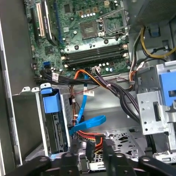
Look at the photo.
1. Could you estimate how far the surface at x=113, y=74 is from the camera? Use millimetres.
Roughly 368 mm.
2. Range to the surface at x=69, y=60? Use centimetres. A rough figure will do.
Roughly 37 cm.
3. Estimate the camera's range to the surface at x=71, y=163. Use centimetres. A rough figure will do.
Roughly 10 cm.
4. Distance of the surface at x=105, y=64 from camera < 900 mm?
Yes.
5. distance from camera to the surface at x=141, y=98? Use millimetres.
Roughly 215 mm.
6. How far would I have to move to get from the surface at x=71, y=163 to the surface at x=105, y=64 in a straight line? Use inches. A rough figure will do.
Roughly 11 in.
